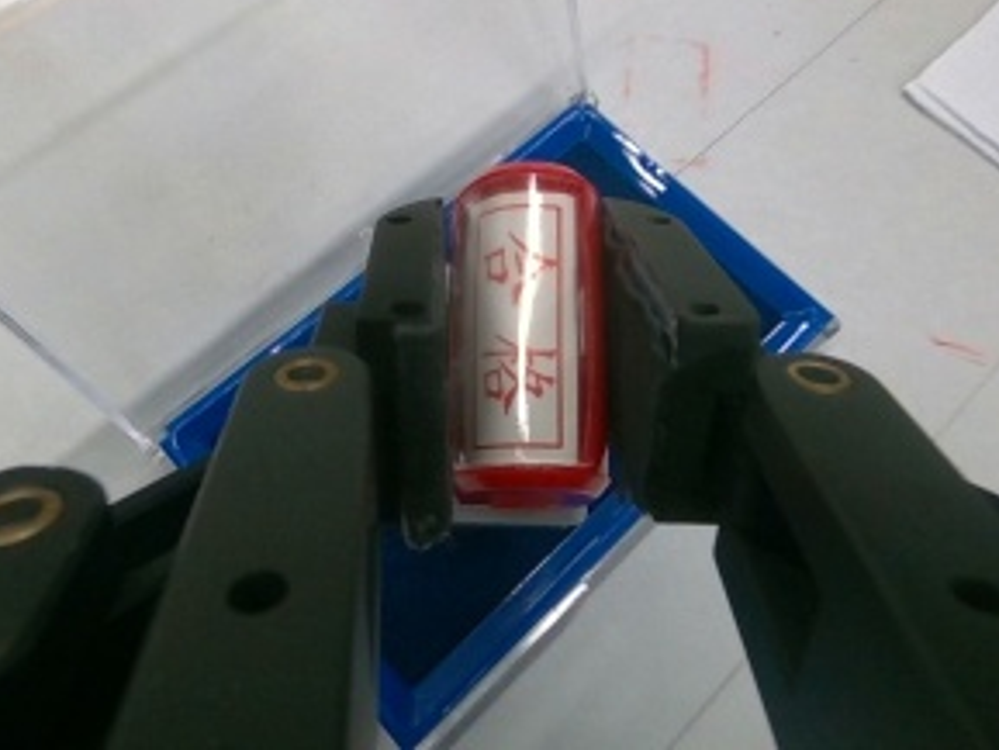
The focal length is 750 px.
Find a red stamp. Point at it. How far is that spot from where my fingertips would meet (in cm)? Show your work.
Where the fingertips would meet: at (503, 303), depth ≈ 10.8 cm
Red stamp: at (530, 336), depth ≈ 10.2 cm
Forward = object depth - fingertip depth = 10.2 - 10.8 = -0.6 cm
Right of the fingertips ≈ 0.3 cm
Down from the fingertips ≈ 0.5 cm
Total distance = √(forward² + right² + down²) = √((-0.6)² + 0.3² + 0.5²) = 0.8 cm
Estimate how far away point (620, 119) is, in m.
0.211
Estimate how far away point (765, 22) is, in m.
0.225
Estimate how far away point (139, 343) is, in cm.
18.4
